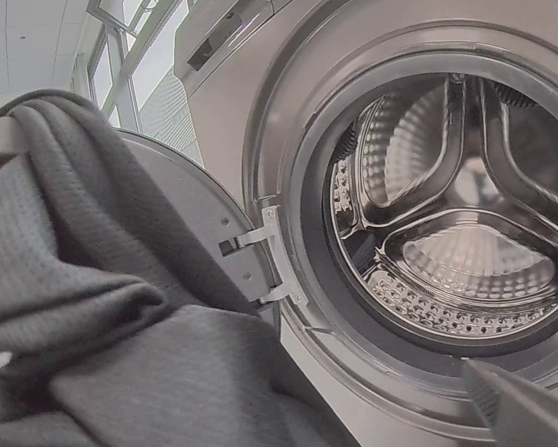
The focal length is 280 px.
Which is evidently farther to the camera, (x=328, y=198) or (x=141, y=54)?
(x=141, y=54)

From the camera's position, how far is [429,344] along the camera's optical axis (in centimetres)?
29.8

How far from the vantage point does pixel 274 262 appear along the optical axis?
0.37 metres

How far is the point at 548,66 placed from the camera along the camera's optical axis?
0.375 ft

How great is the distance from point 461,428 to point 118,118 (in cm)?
323.1

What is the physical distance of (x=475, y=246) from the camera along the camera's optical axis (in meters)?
0.43

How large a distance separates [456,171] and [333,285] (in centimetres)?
29.2

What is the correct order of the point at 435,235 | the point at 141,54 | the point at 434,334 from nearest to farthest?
1. the point at 434,334
2. the point at 435,235
3. the point at 141,54

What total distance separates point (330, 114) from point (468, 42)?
130 mm

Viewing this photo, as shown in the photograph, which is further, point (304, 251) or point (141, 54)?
point (141, 54)

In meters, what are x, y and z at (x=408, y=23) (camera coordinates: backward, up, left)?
(-0.173, 0.154, -0.093)

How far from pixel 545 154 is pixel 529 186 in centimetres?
5.7

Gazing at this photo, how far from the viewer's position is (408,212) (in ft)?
1.69

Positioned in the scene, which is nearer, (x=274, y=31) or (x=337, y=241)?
(x=274, y=31)

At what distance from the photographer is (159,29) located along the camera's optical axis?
1.84m

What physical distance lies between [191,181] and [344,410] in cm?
38.0

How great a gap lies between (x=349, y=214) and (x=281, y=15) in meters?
0.44

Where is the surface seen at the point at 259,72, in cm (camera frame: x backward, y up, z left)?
(-28.8, 16.2, 2.5)

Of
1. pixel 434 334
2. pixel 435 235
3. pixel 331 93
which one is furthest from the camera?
pixel 435 235

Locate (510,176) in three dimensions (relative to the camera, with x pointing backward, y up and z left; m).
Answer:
(-0.351, 0.076, -0.363)

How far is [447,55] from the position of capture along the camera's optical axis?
15.7 cm

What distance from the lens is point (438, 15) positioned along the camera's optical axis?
15.5cm

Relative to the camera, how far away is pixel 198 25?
331 millimetres
